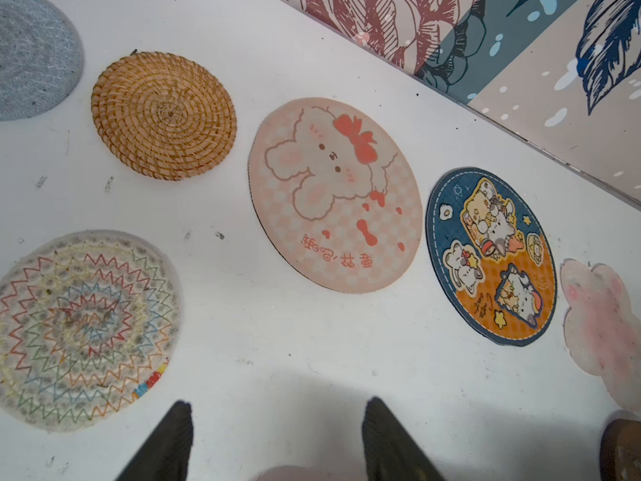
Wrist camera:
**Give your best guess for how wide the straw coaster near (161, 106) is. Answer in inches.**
Approximately 4.2 in.

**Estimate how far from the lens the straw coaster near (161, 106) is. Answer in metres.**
I'd estimate 0.249 m.

